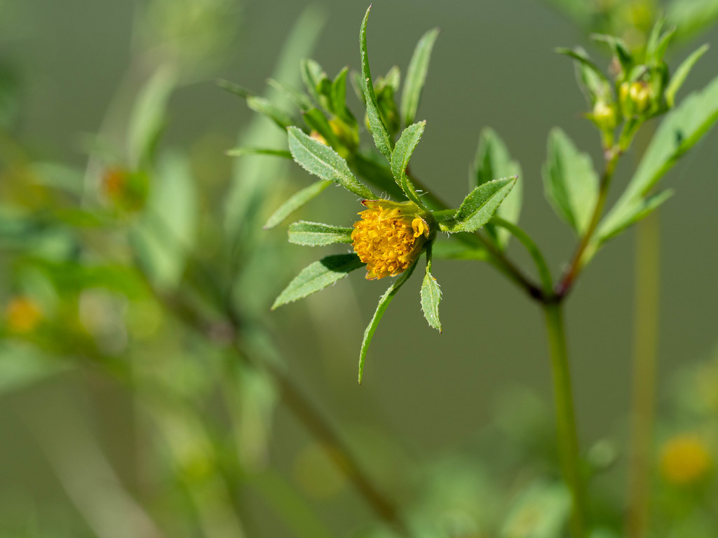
The green stem located at 531,251 and the yellow floret located at 388,237 sit about 2 cm from each other.
The green stem located at 531,251 sits 16 cm from the camera.
Measured from the camera, the green leaf located at 371,100 is 14 cm away.
Straight-line distance, the green foliage located at 379,316 to the background leaf located at 570,181: 5 cm.
Relative to the camera, the background leaf located at 570,181 sits at a depth of 18 cm.
In the real scene, the green leaf located at 371,100 and pixel 567,447 are separated by 7 cm, point to point.
